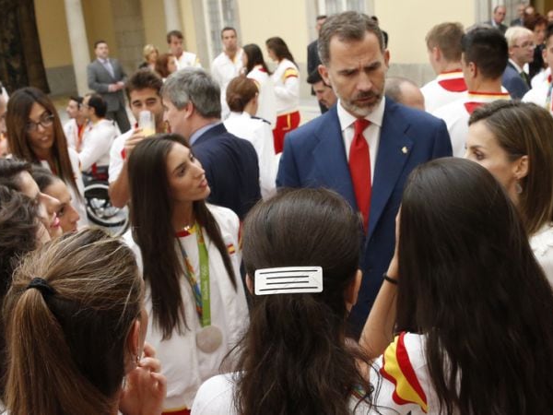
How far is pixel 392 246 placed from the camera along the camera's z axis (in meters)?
2.61

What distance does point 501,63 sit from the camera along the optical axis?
13.0 ft

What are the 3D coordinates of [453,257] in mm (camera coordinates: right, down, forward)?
(386, 109, 1490)

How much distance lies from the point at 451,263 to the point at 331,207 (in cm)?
29

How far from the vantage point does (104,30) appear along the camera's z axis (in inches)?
844

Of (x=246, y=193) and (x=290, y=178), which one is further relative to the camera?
(x=246, y=193)

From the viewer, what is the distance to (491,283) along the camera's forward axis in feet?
4.85

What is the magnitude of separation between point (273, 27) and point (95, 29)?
29.4ft

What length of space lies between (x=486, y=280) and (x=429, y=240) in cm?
15

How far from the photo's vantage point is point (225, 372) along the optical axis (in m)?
1.75

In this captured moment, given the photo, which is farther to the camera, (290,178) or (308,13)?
(308,13)

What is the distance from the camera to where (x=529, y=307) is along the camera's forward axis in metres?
1.48

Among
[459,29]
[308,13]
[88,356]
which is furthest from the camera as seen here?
[308,13]

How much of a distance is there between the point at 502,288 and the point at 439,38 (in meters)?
3.88

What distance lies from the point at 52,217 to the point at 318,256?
4.55 ft

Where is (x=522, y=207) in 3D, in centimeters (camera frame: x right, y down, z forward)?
(80, 0, 223)

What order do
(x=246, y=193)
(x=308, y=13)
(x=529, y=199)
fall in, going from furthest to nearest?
1. (x=308, y=13)
2. (x=246, y=193)
3. (x=529, y=199)

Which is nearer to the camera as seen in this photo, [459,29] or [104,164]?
[459,29]

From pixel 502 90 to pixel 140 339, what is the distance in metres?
3.46

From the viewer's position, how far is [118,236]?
1.62 m

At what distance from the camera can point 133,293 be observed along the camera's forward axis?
57.4 inches

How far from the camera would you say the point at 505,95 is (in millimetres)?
4105

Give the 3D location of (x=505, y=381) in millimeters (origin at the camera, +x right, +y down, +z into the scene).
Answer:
(489, 371, 1463)
